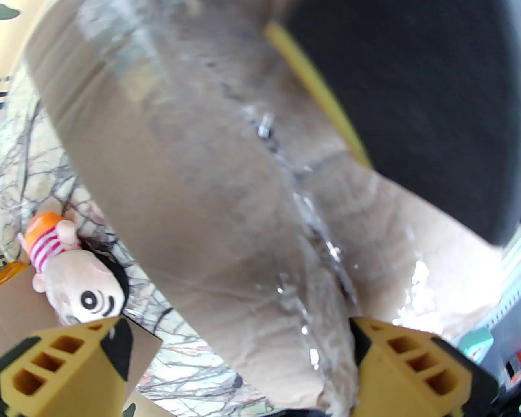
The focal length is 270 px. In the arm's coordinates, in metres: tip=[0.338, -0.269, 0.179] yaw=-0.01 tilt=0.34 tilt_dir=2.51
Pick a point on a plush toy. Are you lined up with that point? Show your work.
Plush toy: at (78, 283)
Where the gripper would land: (273, 200)
Offset right in the picture ~ -0.189 m
Offset up in the picture ~ -0.085 m
Picture right, in the arm's axes = (cos(yaw), sin(yaw)) = (cos(-0.01), sin(-0.01)) = (1.000, -0.010)
Picture up, in the arm's axes = (-sin(yaw), cos(yaw)) = (0.010, 1.000)
Move = offset right * picture right + offset up * picture up = -0.189 * (1.000, -0.010) + (-0.085) * (0.010, 1.000) = (-0.190, -0.083) m
Target = tip + move = (0.338, -0.269) + (-0.190, -0.083) = (0.148, -0.352) m
Length of the move = sqrt((-0.190)**2 + (-0.083)**2) = 0.207 m
Lined up (within 0.02 m)? 0.207 >= 0.02, so no
